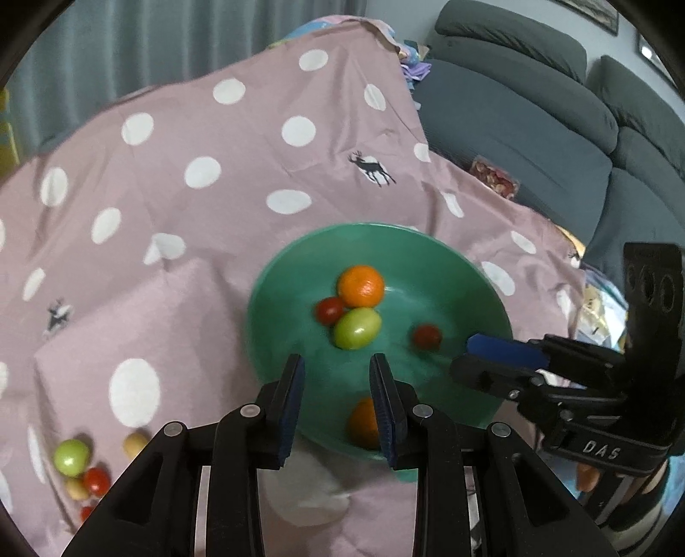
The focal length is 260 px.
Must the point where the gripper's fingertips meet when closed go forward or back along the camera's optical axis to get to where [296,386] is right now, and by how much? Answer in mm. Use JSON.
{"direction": "back", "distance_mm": 31}

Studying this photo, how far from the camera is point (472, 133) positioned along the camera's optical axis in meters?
0.507

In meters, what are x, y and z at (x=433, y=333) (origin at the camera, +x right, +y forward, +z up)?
(0.090, 0.241, -0.039)

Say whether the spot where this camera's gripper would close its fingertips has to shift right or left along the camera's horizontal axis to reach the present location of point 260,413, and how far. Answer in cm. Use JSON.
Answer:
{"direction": "left", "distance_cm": 2.5}

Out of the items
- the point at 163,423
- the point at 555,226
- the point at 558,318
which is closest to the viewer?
the point at 163,423

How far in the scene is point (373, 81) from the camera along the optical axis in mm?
436

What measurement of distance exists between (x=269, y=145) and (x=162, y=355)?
0.410 m

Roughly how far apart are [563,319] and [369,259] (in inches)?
13.85

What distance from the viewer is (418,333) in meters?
0.247

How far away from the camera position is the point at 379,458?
0.118 metres

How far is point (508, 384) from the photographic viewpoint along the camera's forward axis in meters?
0.103

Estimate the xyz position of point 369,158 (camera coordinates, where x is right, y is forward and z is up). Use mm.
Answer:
(59, 476, 268)

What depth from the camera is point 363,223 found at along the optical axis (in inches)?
9.66

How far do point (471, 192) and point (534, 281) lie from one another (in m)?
0.268

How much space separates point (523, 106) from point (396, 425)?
85.2 cm

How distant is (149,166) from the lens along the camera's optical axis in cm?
34.3

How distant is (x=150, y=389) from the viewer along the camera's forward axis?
0.625ft

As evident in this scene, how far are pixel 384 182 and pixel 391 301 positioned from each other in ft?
0.948

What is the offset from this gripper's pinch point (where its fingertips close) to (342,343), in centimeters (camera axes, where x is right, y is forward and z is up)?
(0.2, 9.8, -1.0)

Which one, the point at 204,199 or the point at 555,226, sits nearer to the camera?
the point at 204,199

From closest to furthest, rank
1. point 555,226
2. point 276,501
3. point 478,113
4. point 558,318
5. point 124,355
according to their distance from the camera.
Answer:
point 276,501, point 124,355, point 558,318, point 555,226, point 478,113

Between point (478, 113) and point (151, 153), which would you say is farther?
point (478, 113)

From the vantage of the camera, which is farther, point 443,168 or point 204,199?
point 443,168

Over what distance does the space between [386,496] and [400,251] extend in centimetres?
22.2

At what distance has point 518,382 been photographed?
0.336 feet

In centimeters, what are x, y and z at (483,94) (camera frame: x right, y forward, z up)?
(40.1, 50.1, 55.7)

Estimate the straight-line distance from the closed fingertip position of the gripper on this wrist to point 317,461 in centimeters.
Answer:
8.4
